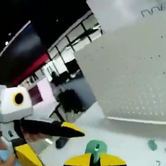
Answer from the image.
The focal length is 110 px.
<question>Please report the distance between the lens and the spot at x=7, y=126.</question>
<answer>The depth is 15.9 cm.</answer>
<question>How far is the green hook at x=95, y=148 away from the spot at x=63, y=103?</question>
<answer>It's about 291.7 cm.</answer>
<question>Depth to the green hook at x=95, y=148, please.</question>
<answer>The camera is 11.3 cm from the green hook at x=95, y=148.</answer>
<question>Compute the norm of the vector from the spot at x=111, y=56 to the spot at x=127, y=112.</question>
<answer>It comes to 24.7 cm.</answer>
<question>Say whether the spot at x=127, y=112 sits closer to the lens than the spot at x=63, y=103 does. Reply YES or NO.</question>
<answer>YES.</answer>
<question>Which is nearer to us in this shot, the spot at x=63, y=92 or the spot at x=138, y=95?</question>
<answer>The spot at x=138, y=95 is closer to the camera.</answer>
